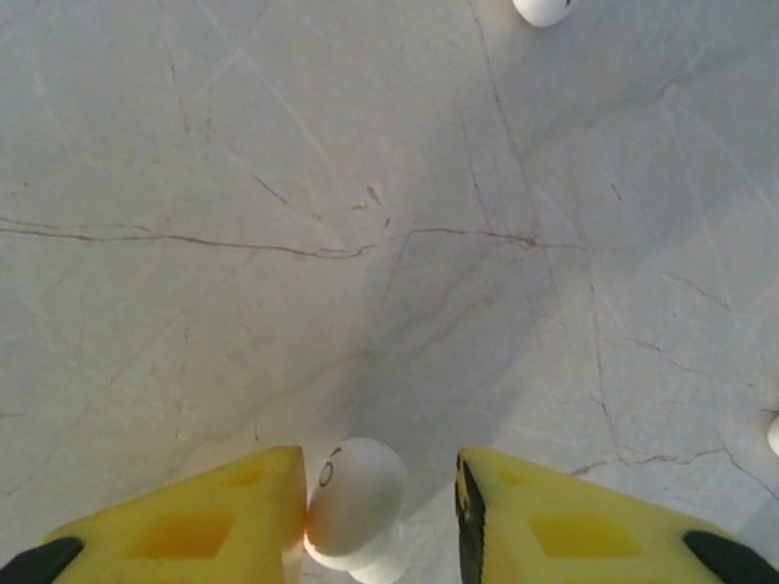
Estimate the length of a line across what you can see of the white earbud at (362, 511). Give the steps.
Real size ≈ 1.5 cm
Edges: (309, 510), (401, 512)
Size in the image = √((401 − 309)² + (512 − 510)²) = 92 px
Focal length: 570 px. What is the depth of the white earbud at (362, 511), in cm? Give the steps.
Depth = focal length × real size / size in the image = 570 × 1.5 / 92 = 9.3 cm
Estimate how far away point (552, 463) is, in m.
0.122
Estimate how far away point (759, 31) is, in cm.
12.9
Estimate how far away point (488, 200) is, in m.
0.108
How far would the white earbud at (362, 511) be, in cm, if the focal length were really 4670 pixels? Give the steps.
Depth = focal length × real size / size in the image = 4670 × 1.5 / 92 = 76.1 cm
